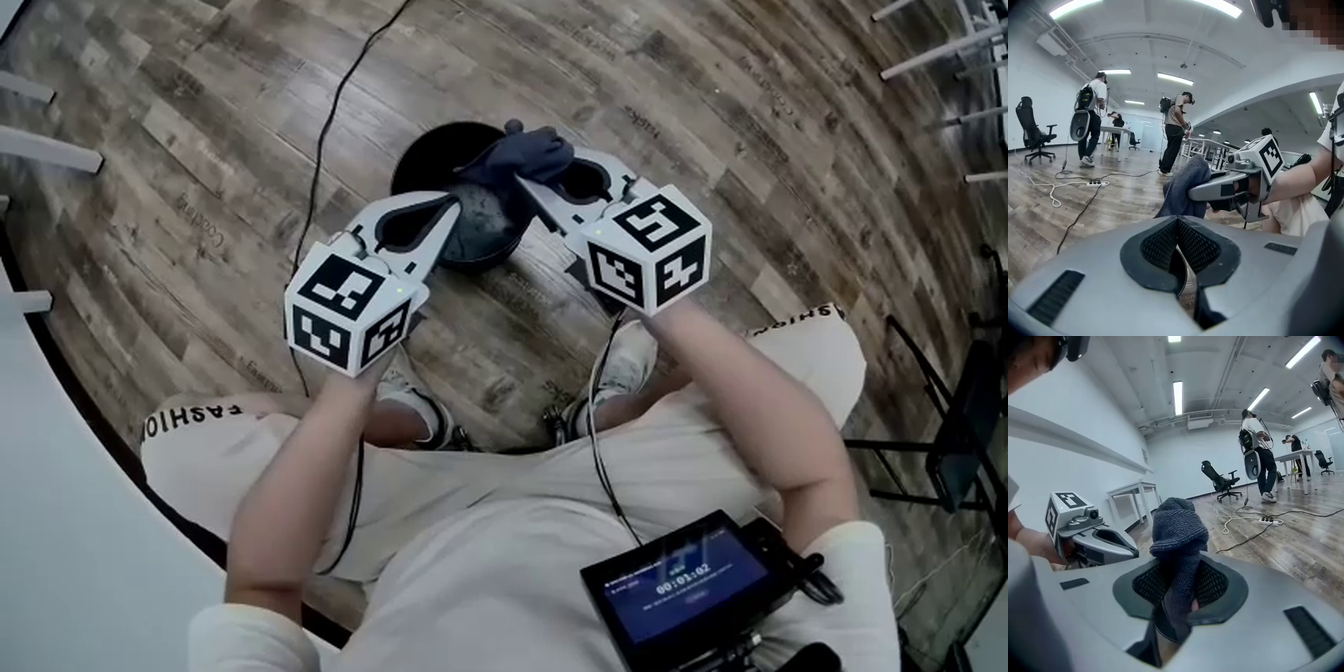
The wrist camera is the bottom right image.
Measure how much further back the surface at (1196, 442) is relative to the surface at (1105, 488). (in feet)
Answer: 6.5 feet.
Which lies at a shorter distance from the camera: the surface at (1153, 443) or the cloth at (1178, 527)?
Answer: The cloth at (1178, 527).
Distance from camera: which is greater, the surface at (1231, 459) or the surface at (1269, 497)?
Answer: The surface at (1231, 459).
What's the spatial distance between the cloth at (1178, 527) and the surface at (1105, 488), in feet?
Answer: 5.9 feet.
